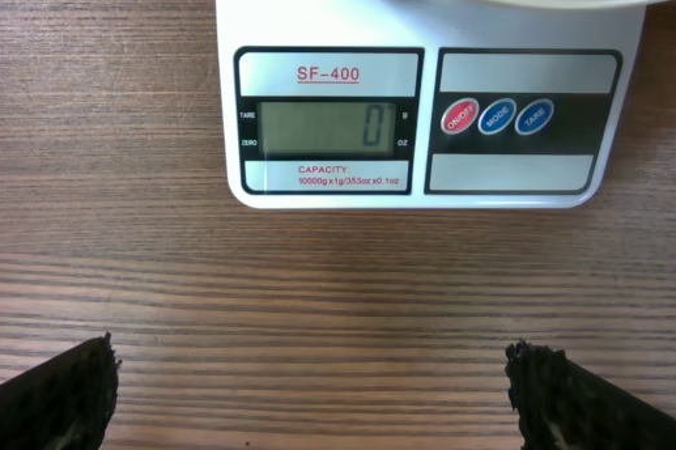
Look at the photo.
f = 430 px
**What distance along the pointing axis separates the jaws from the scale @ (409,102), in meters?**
0.090 meters

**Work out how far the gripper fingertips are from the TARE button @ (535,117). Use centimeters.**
12.7 centimeters

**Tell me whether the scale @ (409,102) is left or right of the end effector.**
right

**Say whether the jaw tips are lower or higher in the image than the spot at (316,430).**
higher

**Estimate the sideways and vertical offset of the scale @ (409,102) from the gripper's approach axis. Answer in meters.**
0.033 meters right, 0.040 meters up

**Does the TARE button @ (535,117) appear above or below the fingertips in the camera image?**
above

